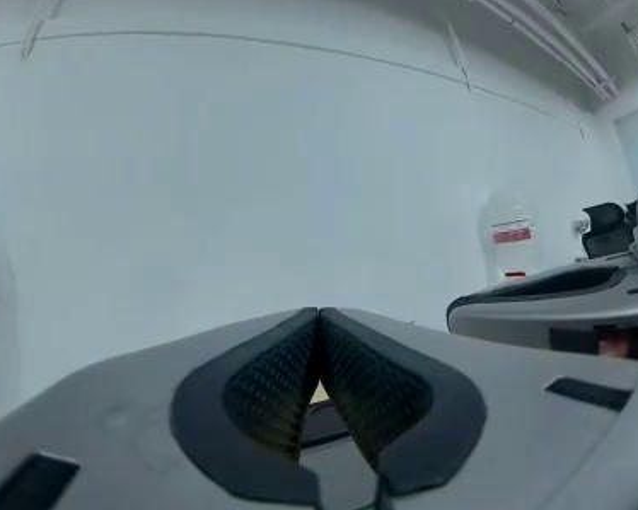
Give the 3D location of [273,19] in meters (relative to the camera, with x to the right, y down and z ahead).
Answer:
(-0.225, -1.134, 0.903)

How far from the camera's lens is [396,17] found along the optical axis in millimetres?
1184

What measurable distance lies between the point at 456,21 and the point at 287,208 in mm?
2204

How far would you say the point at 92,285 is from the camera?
696 millimetres

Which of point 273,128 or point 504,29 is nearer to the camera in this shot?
point 273,128

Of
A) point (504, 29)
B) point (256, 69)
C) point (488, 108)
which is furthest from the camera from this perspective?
point (504, 29)

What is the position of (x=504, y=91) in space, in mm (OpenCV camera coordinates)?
(1513, -1199, 1510)

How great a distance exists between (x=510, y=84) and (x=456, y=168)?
53.15 inches

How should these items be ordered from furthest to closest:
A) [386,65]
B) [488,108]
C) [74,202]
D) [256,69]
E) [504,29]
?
[504,29] > [488,108] > [386,65] > [256,69] > [74,202]

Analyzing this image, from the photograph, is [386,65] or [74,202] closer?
[74,202]

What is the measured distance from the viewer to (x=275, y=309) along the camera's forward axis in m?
0.901

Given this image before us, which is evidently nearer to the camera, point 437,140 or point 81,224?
point 81,224

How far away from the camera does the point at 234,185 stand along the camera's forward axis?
85.5 cm

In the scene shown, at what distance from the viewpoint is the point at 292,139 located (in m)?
0.930

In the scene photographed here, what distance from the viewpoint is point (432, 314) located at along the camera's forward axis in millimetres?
1131

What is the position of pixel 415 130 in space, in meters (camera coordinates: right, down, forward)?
(0.498, -0.606, 1.146)

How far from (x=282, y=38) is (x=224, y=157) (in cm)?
69.1

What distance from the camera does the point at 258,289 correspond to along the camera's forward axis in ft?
2.896

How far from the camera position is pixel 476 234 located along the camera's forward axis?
4.107 feet

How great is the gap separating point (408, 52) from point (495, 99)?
824mm

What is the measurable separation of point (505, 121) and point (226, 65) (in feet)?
6.199

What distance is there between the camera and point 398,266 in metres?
1.073

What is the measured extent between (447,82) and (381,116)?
0.692m
